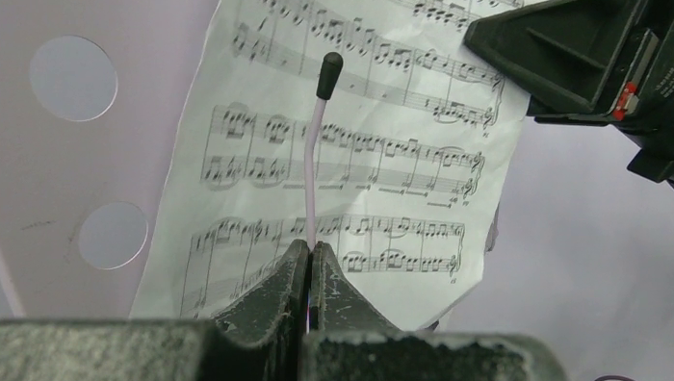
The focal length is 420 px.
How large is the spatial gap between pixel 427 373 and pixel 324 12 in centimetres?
17.2

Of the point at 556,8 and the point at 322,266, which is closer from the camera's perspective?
the point at 322,266

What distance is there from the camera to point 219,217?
0.161m

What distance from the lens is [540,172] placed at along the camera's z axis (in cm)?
68.8

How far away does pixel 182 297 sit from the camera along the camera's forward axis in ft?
0.513

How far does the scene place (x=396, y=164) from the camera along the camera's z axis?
0.217 metres

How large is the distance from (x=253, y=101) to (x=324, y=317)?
106mm

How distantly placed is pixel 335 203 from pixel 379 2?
0.097 meters

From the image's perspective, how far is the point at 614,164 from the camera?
0.650 meters

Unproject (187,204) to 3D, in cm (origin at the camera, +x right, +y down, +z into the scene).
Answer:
(-5.3, 0.5, 14.7)

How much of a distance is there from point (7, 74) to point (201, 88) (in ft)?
0.175

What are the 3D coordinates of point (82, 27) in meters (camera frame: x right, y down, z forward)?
(-0.071, -0.046, 0.115)

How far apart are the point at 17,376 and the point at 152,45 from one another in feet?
0.381

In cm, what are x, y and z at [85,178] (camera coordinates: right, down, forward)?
(-7.6, -0.4, 12.3)

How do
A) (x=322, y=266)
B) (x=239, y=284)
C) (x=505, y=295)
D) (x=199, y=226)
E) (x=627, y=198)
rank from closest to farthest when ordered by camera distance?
(x=322, y=266) < (x=199, y=226) < (x=239, y=284) < (x=627, y=198) < (x=505, y=295)

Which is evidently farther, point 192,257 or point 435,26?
point 435,26

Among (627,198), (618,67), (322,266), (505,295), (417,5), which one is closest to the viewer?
(322,266)

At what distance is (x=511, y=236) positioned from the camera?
28.99 inches

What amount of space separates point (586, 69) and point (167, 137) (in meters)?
0.220

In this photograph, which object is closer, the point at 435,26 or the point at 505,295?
the point at 435,26

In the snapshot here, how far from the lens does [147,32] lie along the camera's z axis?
124 mm

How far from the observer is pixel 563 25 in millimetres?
226

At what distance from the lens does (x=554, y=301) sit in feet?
2.455
